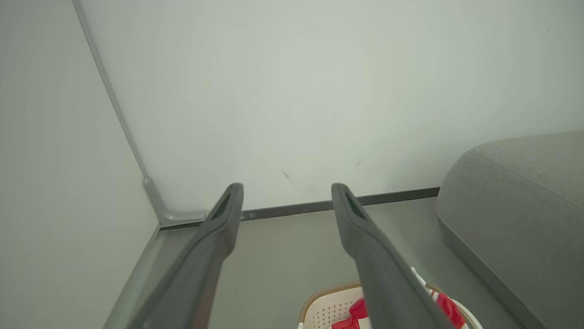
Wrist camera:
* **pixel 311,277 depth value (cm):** 65.4
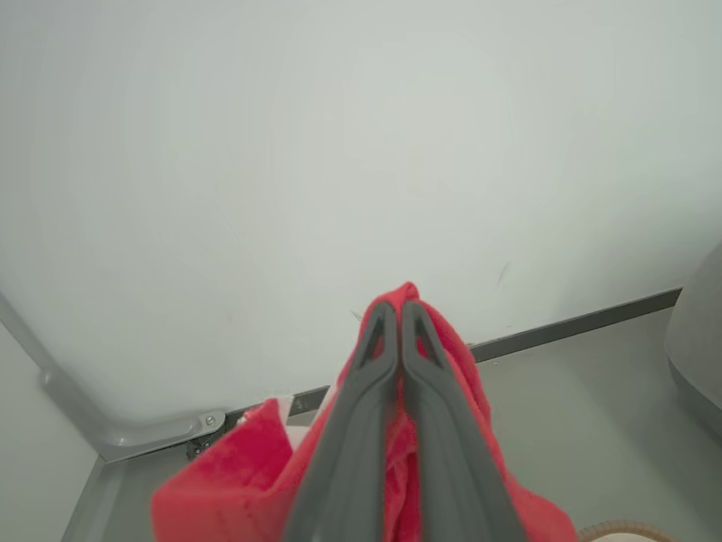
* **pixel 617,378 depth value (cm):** 62.5
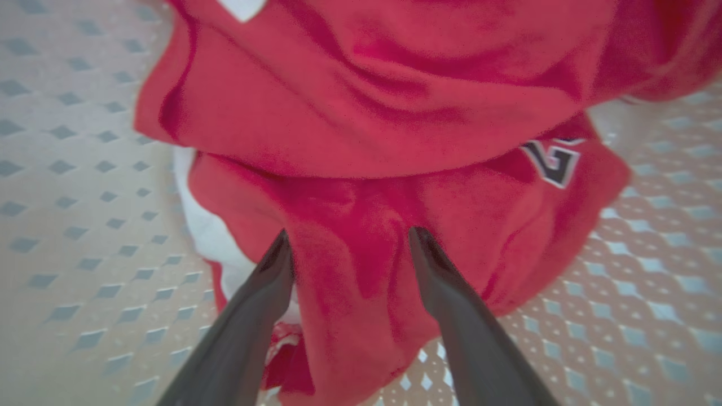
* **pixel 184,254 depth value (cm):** 14.5
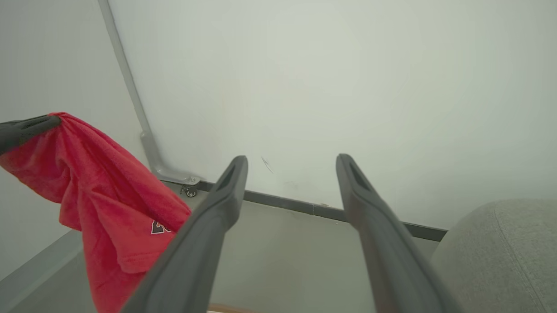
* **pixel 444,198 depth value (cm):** 57.6
